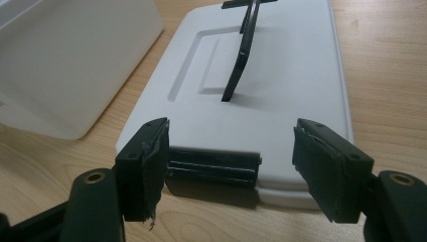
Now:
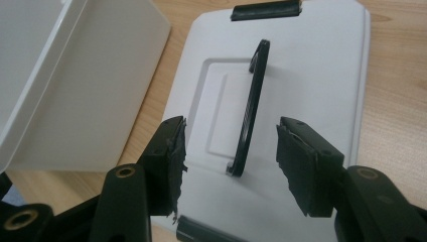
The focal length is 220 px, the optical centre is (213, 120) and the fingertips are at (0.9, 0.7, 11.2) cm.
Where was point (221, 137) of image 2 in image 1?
[214, 77]
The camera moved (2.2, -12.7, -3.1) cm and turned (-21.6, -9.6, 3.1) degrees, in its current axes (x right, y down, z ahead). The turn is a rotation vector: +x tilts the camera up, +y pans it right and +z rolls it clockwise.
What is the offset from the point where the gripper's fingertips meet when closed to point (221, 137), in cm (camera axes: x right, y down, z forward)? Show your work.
In image 1: (214, 77)
Lens distortion: small
With the camera's turn undone = (214, 77) rotated by (21.6, 9.6, -3.1) degrees = (250, -24)
Parallax in y = -24 - 137 = -161 px
Pixels from centre = -24 - 120 = -144 px
Depth = (focal length * move down - pixels from centre * move ahead) / parallax = (220 * (-12.7) - (-144) * (-3.1)) / (-161) = (-2794 - 446.4) / (-161) = -3240.4 / (-161) = 20.1 cm
Right of the camera = (x - centre x) * depth / focal length = (221 - 213) * 20.1 / 220 = 0.7 cm
Down from the camera = (y - centre y) * depth / focal length = (137 - 120) * 20.1 / 220 = 1.6 cm
From the fingertips = (right, down, depth) - fingertips = (0.7, 1.6, 20.1) - (0.9, 0.7, 11.2) = (-0.2, 0.9, 8.9) cm
If I closed now, would that point be between the fingertips? no
